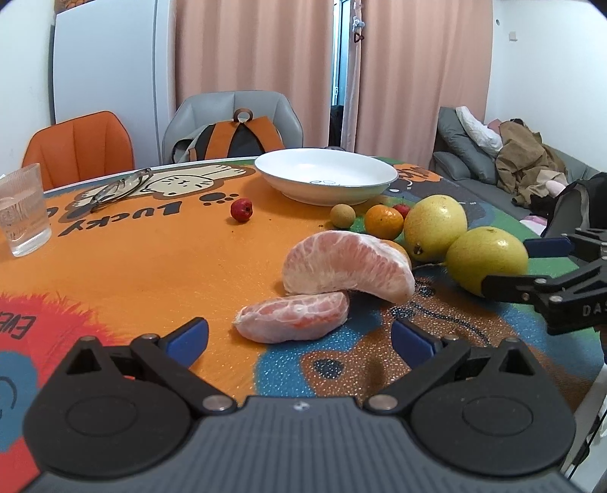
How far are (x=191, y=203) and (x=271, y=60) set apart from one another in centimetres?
141.4

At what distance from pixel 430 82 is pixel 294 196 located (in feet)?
6.465

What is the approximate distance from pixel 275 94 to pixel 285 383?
38.06 inches

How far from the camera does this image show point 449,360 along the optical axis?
0.247 ft

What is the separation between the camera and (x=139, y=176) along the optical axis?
0.433m

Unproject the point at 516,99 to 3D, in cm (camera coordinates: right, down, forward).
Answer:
(191.3, -135.9, 164.9)

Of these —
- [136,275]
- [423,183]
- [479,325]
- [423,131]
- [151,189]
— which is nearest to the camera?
[479,325]

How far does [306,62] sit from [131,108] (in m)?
1.021

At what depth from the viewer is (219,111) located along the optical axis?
33.87 inches

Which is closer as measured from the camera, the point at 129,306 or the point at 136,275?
the point at 129,306

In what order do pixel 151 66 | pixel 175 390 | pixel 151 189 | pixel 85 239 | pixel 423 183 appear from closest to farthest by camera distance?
pixel 175 390 → pixel 85 239 → pixel 151 189 → pixel 423 183 → pixel 151 66

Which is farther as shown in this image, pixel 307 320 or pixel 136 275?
pixel 136 275

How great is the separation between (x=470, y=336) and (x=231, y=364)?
16.3 cm

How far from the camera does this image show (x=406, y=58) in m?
1.456

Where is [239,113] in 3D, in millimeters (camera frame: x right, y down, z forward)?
(-188, -435, 789)

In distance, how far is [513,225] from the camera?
349 mm

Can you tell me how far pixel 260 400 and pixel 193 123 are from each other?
96.2 cm

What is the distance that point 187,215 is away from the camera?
31.4 cm

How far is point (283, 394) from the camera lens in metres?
0.136

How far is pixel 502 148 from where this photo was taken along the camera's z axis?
1.599 meters

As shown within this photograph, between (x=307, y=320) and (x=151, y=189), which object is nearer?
(x=307, y=320)

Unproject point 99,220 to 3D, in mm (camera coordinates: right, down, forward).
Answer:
(-264, -43, 301)

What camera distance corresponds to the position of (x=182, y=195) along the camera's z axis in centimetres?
37.2
